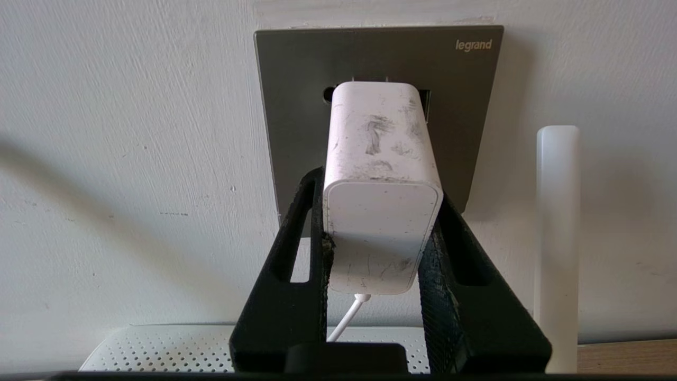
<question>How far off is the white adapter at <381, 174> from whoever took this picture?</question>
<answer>3.5 inches</answer>
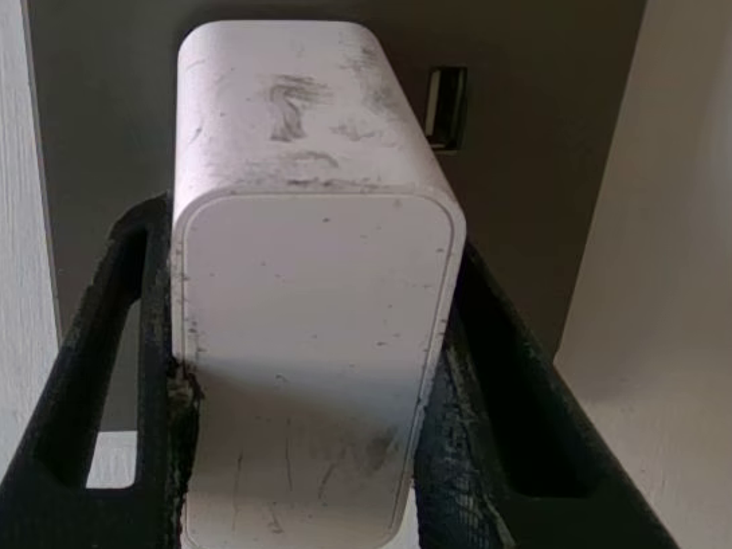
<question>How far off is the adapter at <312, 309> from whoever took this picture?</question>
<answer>3.8 inches</answer>
